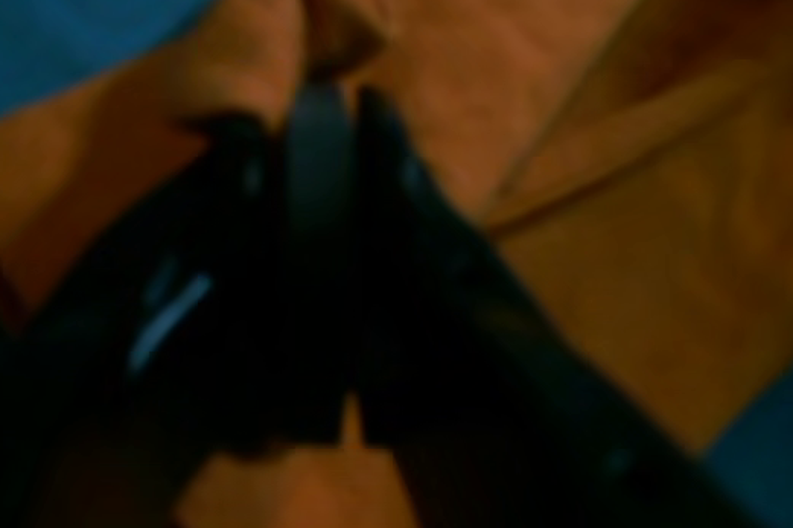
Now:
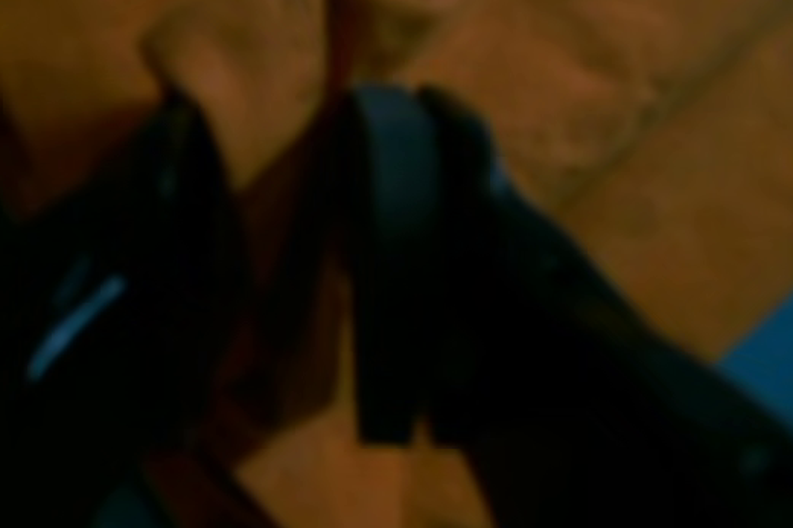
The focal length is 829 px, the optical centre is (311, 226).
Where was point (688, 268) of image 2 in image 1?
[643, 392]
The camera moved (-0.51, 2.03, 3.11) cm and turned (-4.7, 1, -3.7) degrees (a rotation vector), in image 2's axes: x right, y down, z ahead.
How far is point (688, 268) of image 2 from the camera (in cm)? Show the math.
Same point in image 1: (643, 392)
Lens distortion: small
With the camera's turn undone = (643, 392) rotated by (4.7, -1, 3.7) degrees = (613, 342)
Disparity in x = 613 - 688 = -75 px
Pixels from centre = 613 - 311 = 302 px
Depth = (focal length × move right - pixels from centre × move ahead) / disparity = (829 × (-0.51) - 302 × 3.11) / (-75) = (-422.79 - 939.22) / (-75) = -1362.01 / (-75) = 18.2 cm
